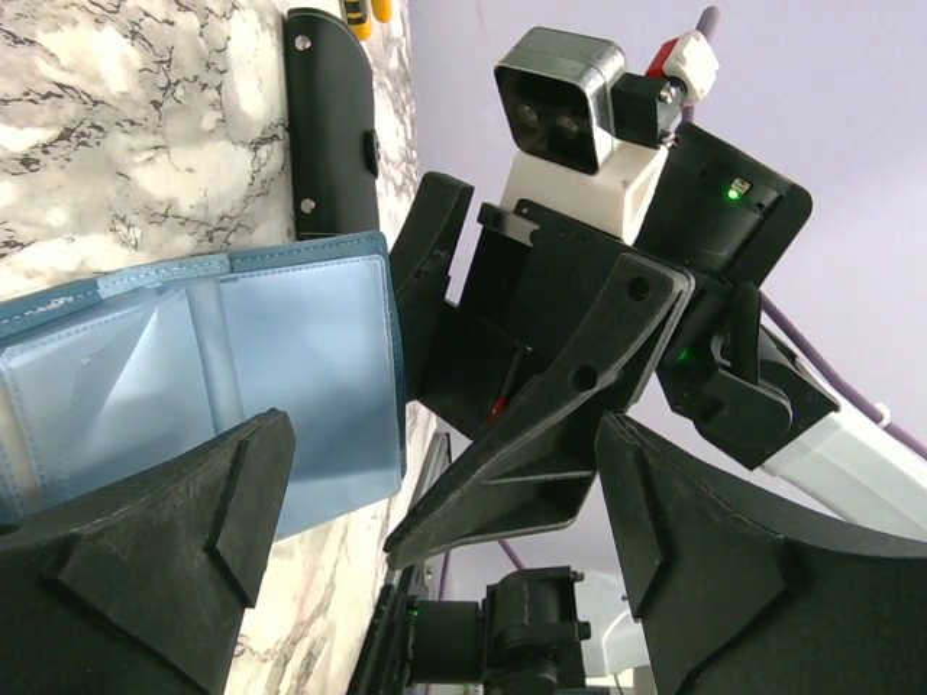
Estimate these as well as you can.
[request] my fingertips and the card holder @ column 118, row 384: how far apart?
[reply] Roughly 7.7 centimeters
